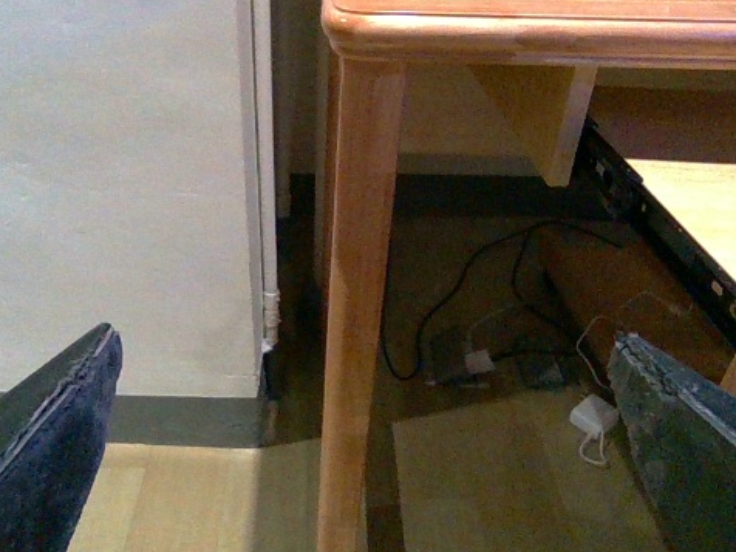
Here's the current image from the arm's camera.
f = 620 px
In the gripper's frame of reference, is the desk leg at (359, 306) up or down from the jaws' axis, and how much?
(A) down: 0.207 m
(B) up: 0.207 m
(A)

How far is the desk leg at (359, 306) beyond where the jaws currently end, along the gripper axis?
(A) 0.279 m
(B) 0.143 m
(A)

